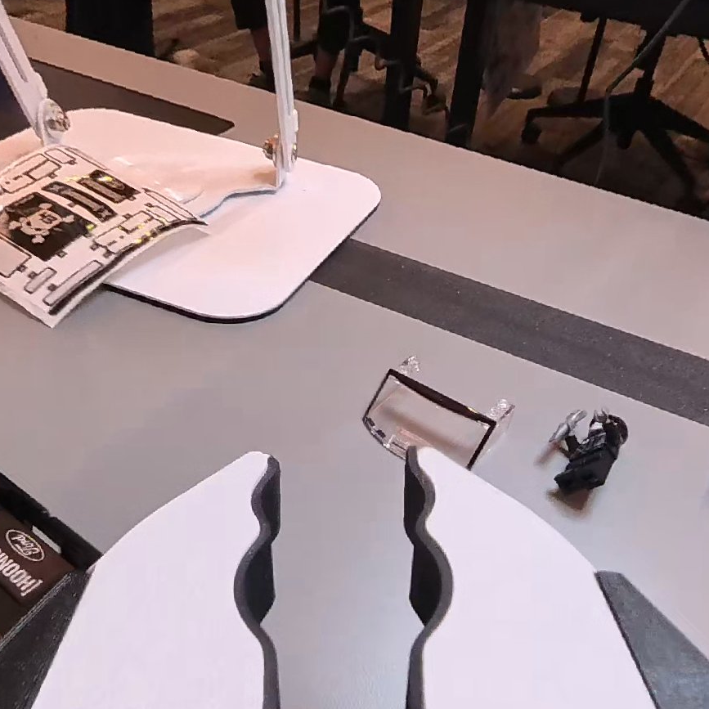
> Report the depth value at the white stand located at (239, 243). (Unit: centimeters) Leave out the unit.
35.9
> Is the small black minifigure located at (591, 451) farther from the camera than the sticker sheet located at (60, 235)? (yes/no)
No.
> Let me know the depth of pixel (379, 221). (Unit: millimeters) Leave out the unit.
395
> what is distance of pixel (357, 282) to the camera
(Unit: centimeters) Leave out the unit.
34.4
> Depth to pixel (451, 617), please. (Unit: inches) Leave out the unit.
3.2
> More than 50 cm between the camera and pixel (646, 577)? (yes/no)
No.
